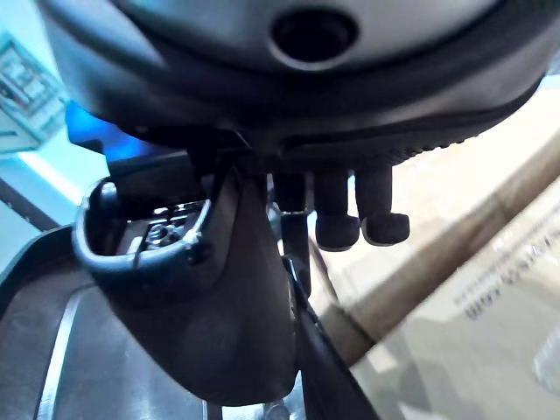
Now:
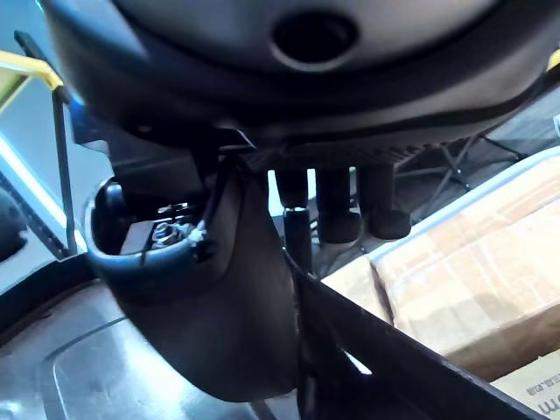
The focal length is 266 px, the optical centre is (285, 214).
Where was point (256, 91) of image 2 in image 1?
on the gripper
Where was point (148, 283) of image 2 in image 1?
on the gripper
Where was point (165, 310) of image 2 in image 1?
on the gripper
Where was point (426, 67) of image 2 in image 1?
on the gripper
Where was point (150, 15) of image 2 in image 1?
on the gripper
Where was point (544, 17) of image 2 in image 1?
on the gripper
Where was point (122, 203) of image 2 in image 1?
on the gripper
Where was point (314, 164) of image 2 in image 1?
on the gripper
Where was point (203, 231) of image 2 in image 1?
moved
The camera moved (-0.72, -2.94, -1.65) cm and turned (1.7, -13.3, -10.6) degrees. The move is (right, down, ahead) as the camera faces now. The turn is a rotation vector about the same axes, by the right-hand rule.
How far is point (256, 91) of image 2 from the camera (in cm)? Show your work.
Match in image 1: it moves with the camera, so can't triangulate
Estimated depth ≈ 4.9 cm
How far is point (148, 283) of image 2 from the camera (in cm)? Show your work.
Match in image 1: it moves with the camera, so can't triangulate
Estimated depth ≈ 5.8 cm
